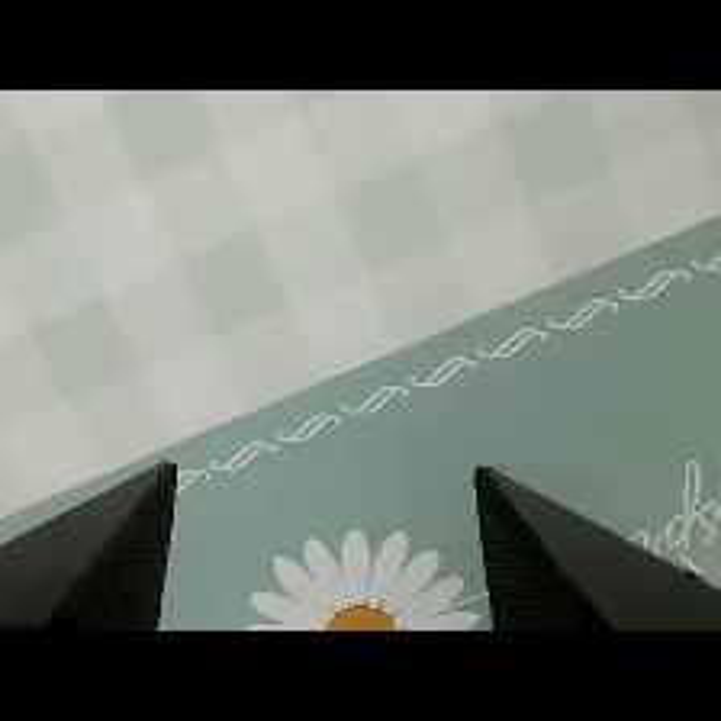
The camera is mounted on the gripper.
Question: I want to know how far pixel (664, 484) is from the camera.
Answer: 375 mm, roughly.

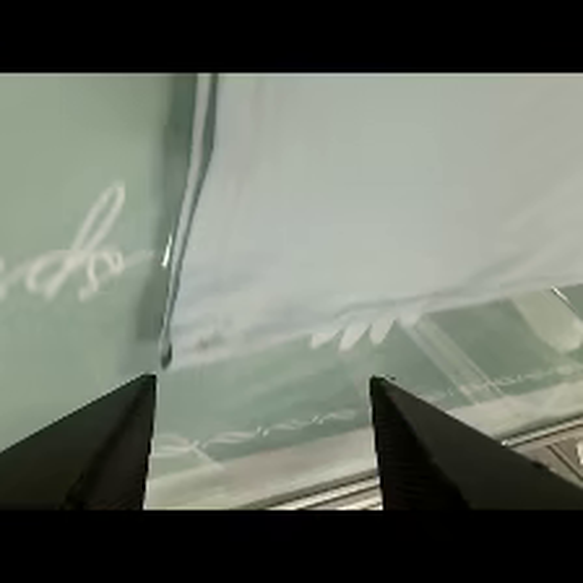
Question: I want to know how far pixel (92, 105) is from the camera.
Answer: 176 mm, roughly.

